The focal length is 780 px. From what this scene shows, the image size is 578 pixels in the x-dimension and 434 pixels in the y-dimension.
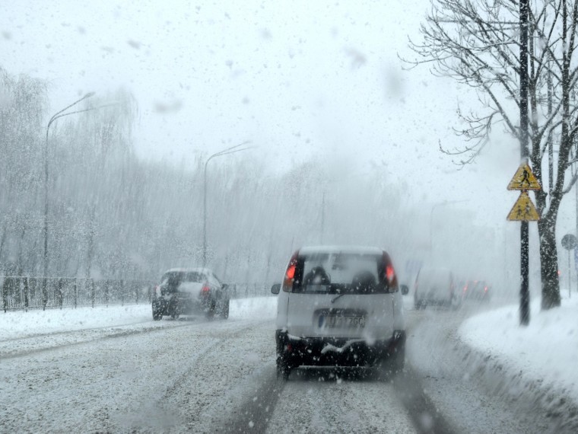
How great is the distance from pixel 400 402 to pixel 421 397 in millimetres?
386

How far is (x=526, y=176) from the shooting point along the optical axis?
1435cm

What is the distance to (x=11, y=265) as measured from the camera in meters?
46.9

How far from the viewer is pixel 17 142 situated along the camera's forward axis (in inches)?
1738

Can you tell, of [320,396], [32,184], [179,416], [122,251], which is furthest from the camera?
[122,251]

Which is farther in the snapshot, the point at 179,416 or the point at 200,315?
the point at 200,315

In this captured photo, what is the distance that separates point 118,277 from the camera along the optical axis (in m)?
58.5

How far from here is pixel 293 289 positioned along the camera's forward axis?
927 centimetres

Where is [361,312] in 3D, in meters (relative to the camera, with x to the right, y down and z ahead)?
(0.84, 1.11, 9.04)

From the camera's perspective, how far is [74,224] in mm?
51914

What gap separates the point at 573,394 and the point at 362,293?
2.63 meters

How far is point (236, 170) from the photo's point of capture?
7240 cm

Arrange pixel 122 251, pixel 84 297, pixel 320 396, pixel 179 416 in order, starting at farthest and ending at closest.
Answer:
pixel 122 251 > pixel 84 297 > pixel 320 396 > pixel 179 416

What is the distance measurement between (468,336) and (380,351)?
6.90m

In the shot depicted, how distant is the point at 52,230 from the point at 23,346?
38960 mm

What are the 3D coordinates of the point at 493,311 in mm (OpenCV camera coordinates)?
(6301, 2898, 24001)

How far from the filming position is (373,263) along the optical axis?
941cm

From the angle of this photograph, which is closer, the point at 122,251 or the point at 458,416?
the point at 458,416

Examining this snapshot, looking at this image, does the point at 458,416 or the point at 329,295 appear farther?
the point at 329,295

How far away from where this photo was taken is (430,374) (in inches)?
390

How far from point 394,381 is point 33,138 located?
3974 centimetres

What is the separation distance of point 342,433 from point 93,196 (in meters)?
49.8

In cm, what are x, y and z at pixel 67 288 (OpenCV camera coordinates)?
(-822, 267, 2893)
